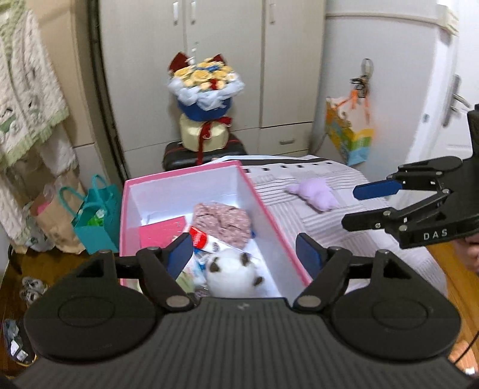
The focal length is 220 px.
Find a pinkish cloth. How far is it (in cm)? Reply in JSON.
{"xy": [221, 220], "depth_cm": 36.1}
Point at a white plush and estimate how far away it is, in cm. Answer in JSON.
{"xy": [230, 275], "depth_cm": 27.2}
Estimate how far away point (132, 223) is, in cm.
33.0
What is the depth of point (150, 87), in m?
0.831
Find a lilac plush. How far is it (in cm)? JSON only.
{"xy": [314, 194], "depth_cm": 45.6}
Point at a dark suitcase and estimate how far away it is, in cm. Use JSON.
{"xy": [179, 156], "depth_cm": 88.2}
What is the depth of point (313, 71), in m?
1.033
